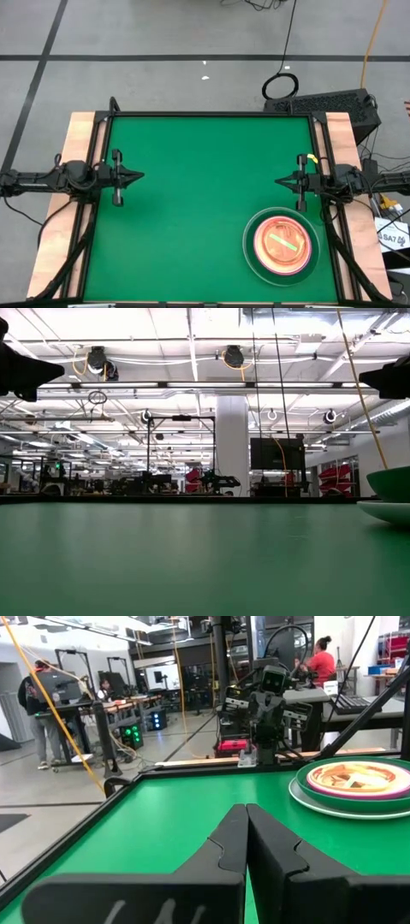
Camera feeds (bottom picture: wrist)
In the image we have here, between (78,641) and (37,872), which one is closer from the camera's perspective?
(37,872)

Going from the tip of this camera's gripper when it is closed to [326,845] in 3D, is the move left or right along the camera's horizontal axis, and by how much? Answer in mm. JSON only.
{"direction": "right", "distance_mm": 168}

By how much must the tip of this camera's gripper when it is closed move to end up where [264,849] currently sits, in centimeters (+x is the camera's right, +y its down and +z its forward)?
(0.0, 0.1, -3.5)

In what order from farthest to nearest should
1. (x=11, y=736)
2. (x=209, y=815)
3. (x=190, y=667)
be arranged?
(x=11, y=736), (x=190, y=667), (x=209, y=815)

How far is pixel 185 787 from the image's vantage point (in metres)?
0.730

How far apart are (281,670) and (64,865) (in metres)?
0.543

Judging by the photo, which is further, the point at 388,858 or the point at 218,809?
the point at 218,809

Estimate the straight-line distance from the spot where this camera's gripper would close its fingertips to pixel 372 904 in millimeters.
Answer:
75

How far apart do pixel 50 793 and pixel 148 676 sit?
295.7cm

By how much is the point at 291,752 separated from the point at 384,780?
304 mm

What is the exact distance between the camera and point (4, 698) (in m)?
5.827

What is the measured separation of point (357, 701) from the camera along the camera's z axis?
3.919ft

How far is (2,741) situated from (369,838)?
7048mm

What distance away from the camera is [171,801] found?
656 millimetres

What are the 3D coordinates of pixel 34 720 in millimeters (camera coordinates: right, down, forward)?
(-2679, -783, 4472)

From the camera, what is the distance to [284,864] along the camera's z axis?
0.201 feet

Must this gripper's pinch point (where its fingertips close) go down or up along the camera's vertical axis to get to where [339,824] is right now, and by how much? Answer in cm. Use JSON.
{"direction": "down", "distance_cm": 7.2}

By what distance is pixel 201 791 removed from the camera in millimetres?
688

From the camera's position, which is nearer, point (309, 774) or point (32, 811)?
point (309, 774)

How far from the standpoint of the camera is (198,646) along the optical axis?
4959 millimetres

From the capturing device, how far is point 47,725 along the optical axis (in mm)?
4480

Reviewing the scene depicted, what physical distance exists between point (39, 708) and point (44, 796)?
1.513m

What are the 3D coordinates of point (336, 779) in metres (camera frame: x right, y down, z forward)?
(0.269, 0.020, 0.551)

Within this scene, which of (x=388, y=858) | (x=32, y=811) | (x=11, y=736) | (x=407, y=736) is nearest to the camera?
(x=388, y=858)

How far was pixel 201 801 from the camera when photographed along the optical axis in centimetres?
63.1

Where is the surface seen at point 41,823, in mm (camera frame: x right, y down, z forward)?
(-1605, 527, 2789)

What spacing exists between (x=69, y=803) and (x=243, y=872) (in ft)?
11.583
